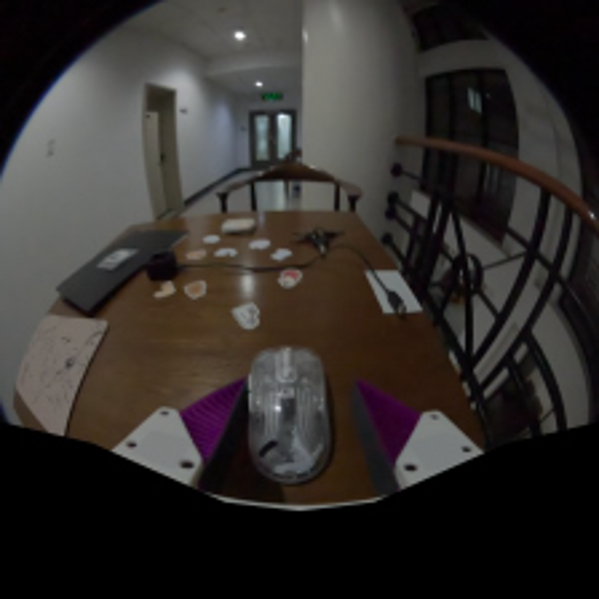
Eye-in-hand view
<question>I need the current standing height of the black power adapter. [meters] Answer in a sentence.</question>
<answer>In this pose, the height of the black power adapter is 0.032 m.</answer>
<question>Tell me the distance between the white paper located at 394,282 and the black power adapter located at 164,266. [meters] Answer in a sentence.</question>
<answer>The 3D distance between the white paper located at 394,282 and the black power adapter located at 164,266 comes to 0.368 m.</answer>
